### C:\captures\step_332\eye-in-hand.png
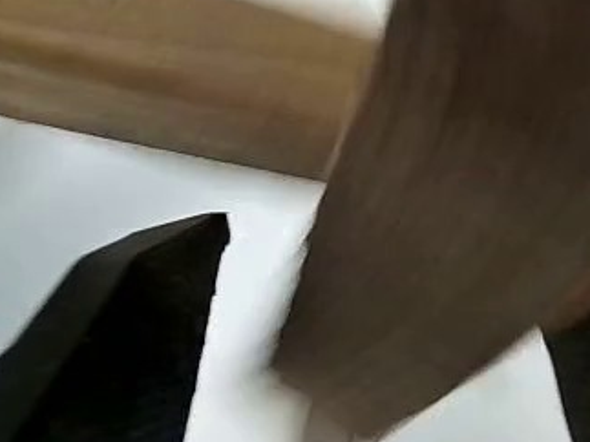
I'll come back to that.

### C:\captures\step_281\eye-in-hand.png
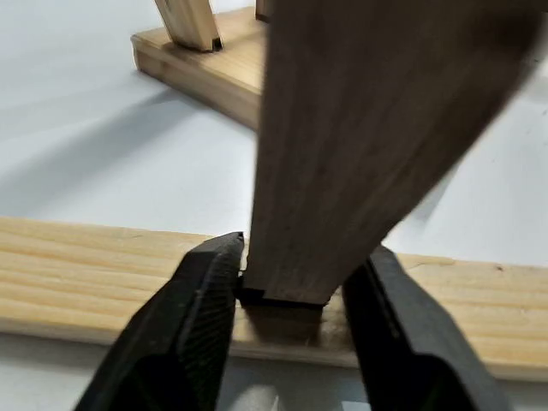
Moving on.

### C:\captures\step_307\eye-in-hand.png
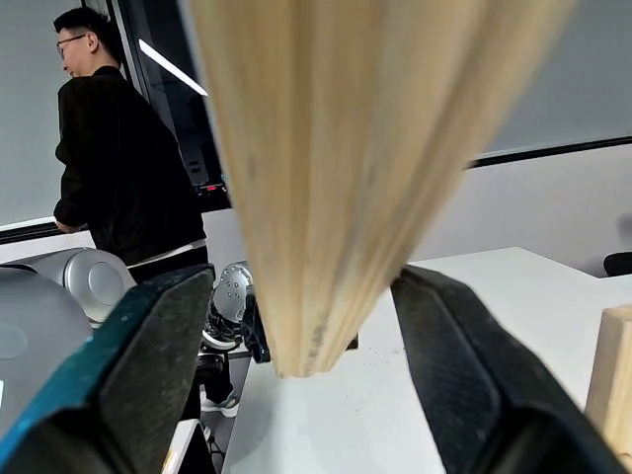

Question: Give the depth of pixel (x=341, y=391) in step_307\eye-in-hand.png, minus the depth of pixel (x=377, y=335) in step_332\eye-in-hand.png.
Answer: 15.2 inches

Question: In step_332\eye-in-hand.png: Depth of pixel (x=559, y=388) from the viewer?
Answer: 3.0 inches

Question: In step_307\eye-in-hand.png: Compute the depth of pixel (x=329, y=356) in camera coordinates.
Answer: 5.2 inches

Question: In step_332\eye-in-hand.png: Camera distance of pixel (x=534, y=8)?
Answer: 2.2 inches

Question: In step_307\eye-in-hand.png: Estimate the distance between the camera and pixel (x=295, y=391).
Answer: 19.0 inches

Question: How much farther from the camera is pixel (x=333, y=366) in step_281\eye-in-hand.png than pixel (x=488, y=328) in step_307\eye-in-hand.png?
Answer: 1.2 inches

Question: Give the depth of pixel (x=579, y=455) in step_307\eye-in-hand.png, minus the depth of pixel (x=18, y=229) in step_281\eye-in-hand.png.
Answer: -2.6 inches

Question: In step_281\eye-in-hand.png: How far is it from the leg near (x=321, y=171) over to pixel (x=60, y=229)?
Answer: 4.5 inches

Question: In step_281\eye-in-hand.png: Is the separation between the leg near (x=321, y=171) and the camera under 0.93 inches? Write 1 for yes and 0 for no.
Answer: 0

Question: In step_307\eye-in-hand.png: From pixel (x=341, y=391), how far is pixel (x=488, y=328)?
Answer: 17.9 inches

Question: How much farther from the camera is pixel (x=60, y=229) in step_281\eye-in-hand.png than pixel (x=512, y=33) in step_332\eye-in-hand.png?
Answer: 1.8 inches

